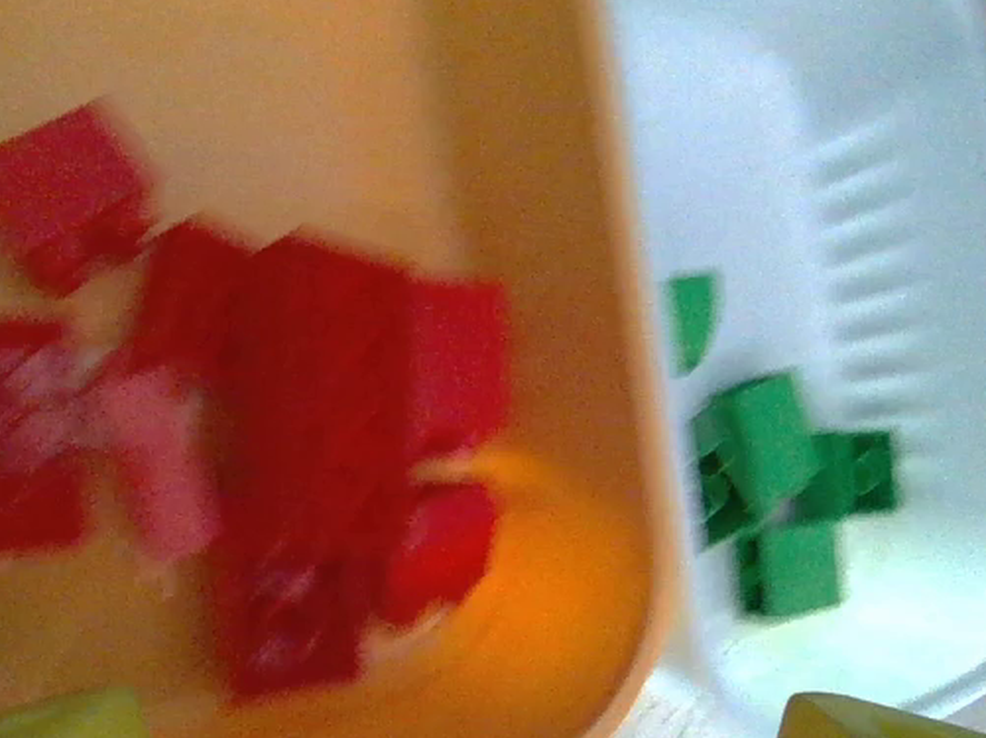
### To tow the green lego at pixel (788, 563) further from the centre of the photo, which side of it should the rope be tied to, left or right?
right

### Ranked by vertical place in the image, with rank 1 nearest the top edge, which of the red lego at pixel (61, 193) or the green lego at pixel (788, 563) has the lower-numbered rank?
the red lego

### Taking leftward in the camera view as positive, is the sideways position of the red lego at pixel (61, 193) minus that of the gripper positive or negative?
positive

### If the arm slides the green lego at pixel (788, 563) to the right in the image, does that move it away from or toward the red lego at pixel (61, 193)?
away from

